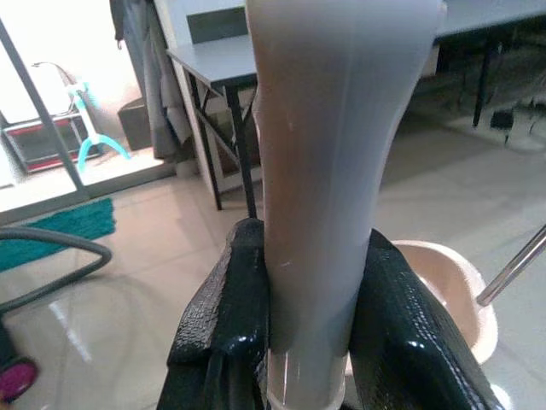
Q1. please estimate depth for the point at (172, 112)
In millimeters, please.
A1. Roughly 1326 millimeters

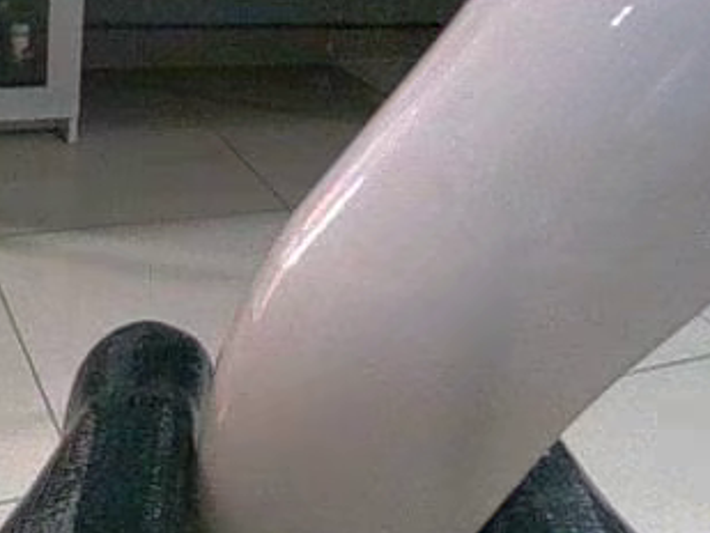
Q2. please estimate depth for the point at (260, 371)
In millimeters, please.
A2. Roughly 61 millimeters

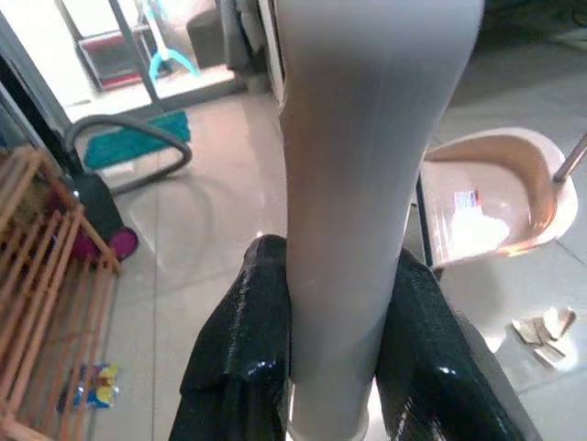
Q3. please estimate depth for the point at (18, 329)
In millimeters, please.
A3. Roughly 721 millimeters

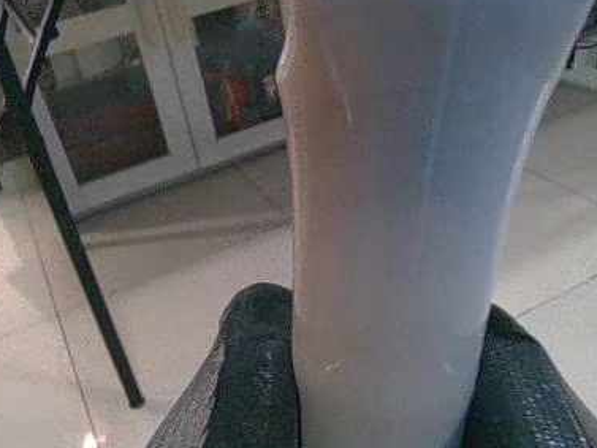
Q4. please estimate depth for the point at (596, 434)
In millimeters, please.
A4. Roughly 61 millimeters

